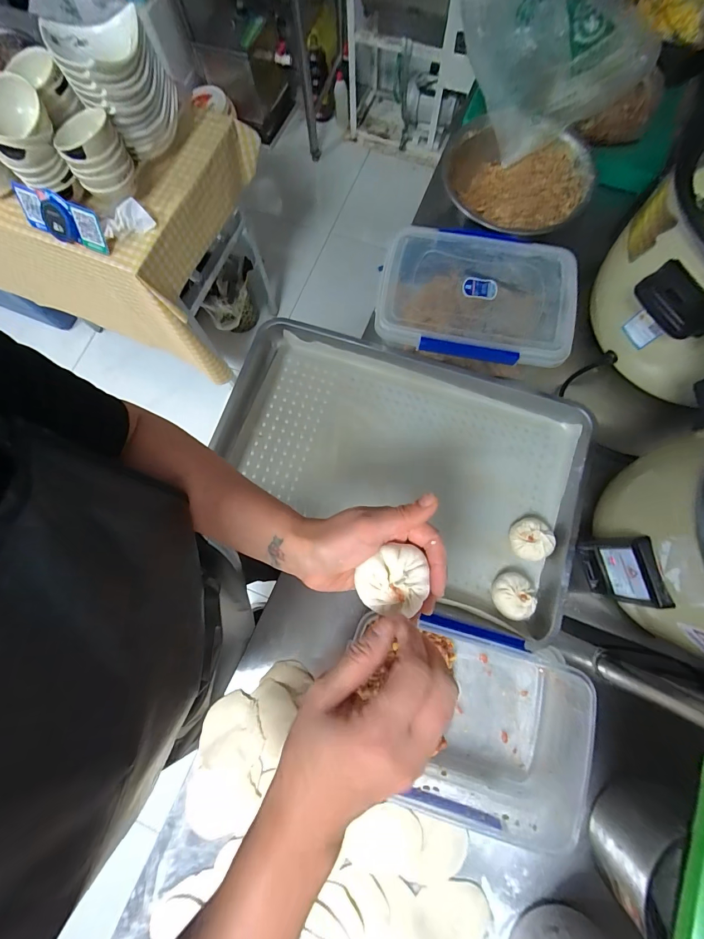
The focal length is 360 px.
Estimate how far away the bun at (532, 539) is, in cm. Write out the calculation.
Opposite edges: (509, 539), (555, 539)
True size ≈ 7.3 cm
Size in the image = 555 − 509 = 46 px
Depth = focal length × true size / size in the image = 360 × 7.3 / 46 = 57.1 cm
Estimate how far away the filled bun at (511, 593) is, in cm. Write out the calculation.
Opposite edges: (514, 570), (514, 621)
True size ≈ 7.6 cm
Size in the image = 621 − 570 = 51 px
Depth = focal length × true size / size in the image = 360 × 7.6 / 51 = 53.6 cm
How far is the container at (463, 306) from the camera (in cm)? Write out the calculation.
Opposite edges: (380, 284), (576, 312)
True size ≈ 33.2 cm
Size in the image = √((576 − 380)² + (312 − 284)²) = 198 px
Depth = focal length × true size / size in the image = 360 × 33.2 / 198 = 60.4 cm
